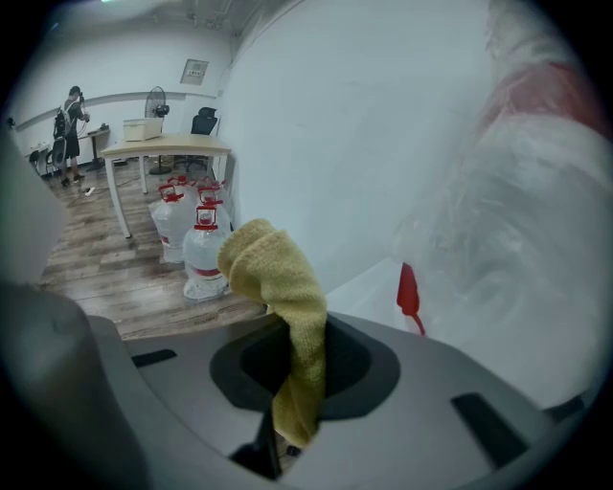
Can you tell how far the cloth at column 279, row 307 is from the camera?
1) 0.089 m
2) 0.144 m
1
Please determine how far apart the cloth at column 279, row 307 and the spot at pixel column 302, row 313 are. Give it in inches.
0.6 in
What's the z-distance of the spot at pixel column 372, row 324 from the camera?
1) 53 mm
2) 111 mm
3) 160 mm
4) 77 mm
4
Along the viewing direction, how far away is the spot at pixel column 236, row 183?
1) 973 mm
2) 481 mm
1
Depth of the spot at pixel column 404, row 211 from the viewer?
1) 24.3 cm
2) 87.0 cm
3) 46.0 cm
1
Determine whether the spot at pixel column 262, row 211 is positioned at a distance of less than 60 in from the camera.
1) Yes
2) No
1
